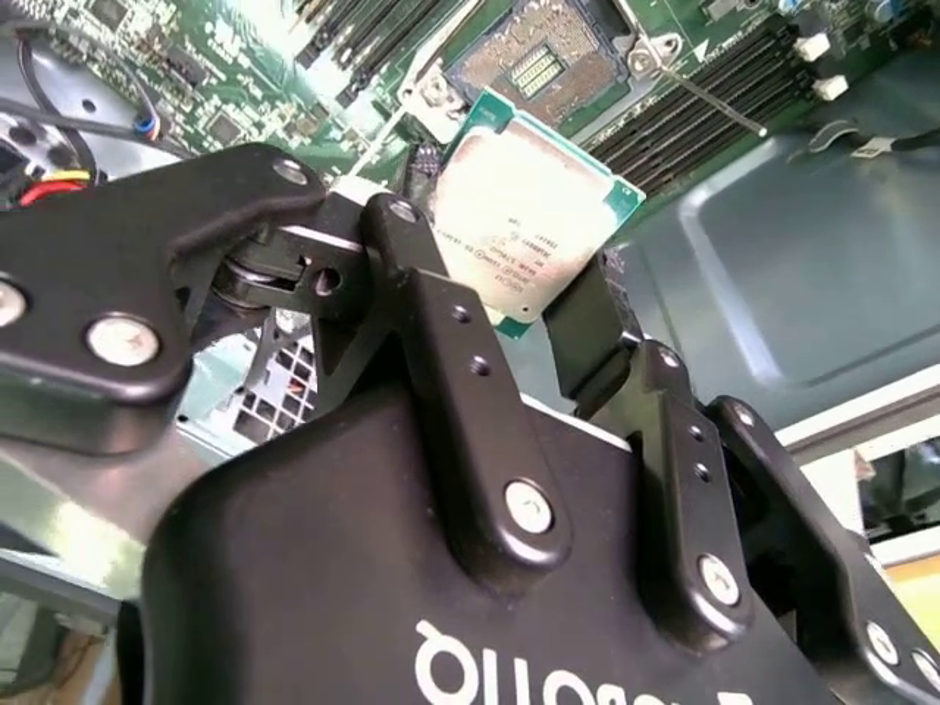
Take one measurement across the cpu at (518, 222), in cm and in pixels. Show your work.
Actual size ≈ 4.4 cm
Endpoints: (442, 170), (582, 267)
Apparent size = √((582 − 442)² + (267 − 170)²) = 170 px
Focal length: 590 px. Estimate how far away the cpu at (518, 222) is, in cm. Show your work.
Distance = focal length × actual size / apparent size = 590 × 4.4 / 170 = 15.3 cm
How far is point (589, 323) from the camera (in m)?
0.146
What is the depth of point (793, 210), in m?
0.232
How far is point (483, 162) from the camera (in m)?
0.135
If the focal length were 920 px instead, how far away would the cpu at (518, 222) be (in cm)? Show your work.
Distance = focal length × actual size / apparent size = 920 × 4.4 / 170 = 23.8 cm
